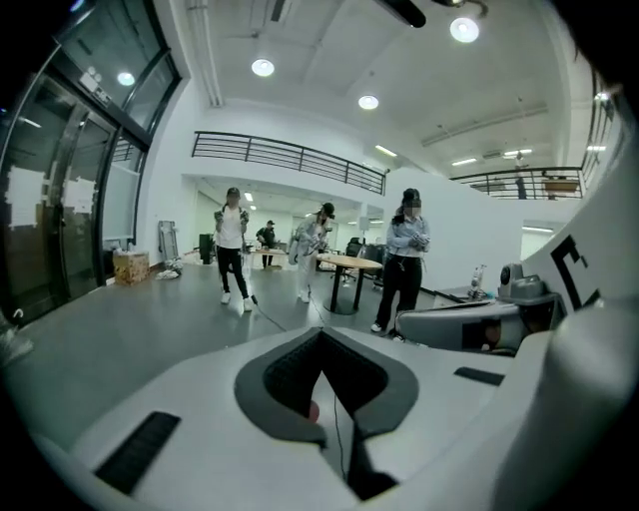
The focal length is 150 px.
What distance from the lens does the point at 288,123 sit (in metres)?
3.66

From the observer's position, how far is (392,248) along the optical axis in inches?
58.42

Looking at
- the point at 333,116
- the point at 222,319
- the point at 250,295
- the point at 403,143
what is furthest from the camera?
the point at 403,143

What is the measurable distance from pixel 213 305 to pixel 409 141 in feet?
27.59

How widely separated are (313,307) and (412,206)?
186.5 centimetres

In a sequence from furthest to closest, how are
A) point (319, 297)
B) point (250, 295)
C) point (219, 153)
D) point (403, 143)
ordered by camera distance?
1. point (403, 143)
2. point (219, 153)
3. point (319, 297)
4. point (250, 295)

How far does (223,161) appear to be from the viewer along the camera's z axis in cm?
318.6

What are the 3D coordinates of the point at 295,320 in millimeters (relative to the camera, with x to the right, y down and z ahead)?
(-307, 815, 1768)

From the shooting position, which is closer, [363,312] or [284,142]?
[363,312]

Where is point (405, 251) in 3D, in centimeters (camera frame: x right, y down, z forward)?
(86.2, -4.2, 139.7)

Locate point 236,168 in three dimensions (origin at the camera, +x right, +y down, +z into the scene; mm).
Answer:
(-2192, -2284, 3346)

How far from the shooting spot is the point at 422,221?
4.533 feet

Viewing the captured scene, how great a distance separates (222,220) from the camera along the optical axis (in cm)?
172.5

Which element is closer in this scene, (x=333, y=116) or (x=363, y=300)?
(x=363, y=300)

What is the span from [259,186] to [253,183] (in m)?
0.24

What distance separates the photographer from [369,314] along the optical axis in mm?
2144

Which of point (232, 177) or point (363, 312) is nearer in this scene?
point (363, 312)

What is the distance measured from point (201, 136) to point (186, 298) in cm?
426.4

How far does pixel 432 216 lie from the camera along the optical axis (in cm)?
341.0

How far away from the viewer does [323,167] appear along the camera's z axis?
4.32 meters

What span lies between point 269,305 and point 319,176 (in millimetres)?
3819

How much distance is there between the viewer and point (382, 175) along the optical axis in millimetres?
4986

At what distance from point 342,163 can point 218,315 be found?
5.20m
